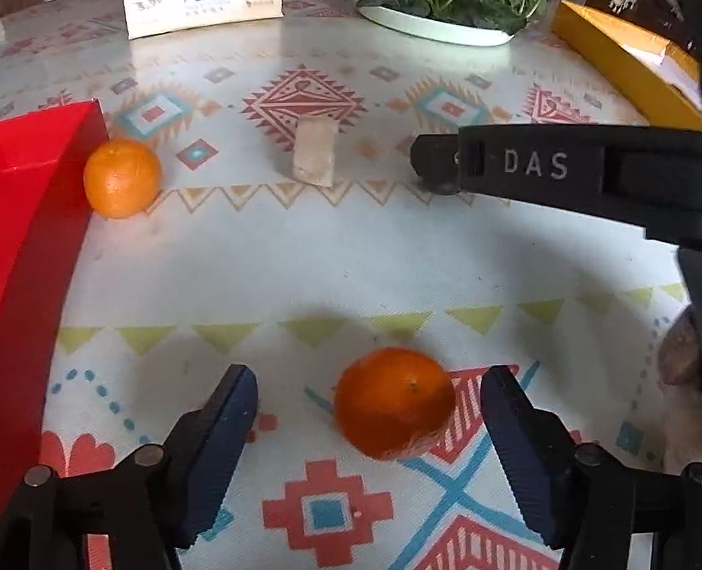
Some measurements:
Pixel <309, 210> has a depth from the camera of 18 cm.
In camera coordinates, pixel <48, 309> has a depth of 12 cm.
From the lens, pixel <359, 375> is about 11 cm away.
The camera is separated from pixel <191, 280> by 15 cm.
The depth of pixel <230, 372> is 12 cm.
The vector from pixel <326, 473> to pixel <359, 375> has a length of 4 cm.
